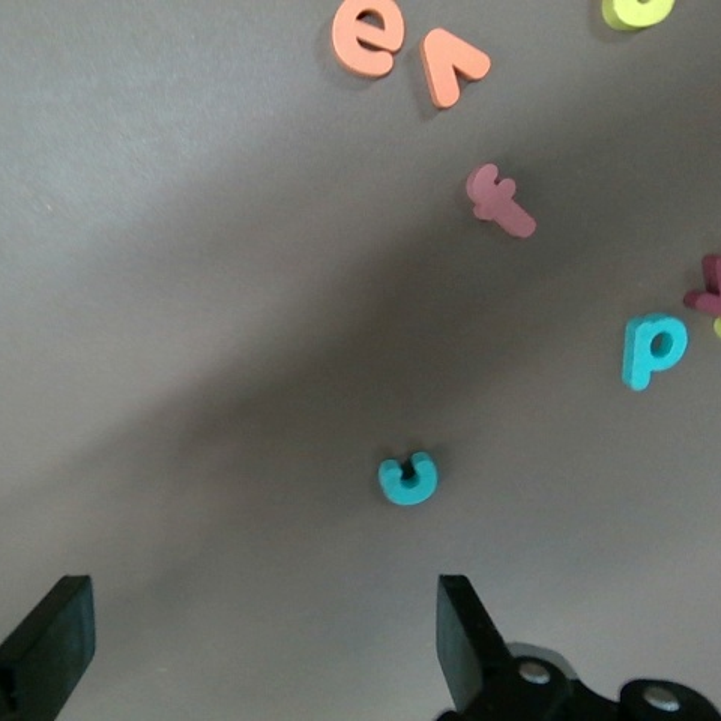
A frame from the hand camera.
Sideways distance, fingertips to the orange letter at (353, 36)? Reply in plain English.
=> The TCP must translate sideways to align with the orange letter at (353, 36), by 2.7 centimeters to the right.
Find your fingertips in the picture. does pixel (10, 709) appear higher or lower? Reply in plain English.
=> In the picture, pixel (10, 709) appears lower than the fingertips.
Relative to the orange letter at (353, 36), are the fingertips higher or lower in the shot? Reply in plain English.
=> The fingertips are lower in the shot.
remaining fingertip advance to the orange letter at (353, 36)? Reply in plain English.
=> In the gripper's forward direction, the gap from the tips to the orange letter at (353, 36) measures 5.0 centimeters.
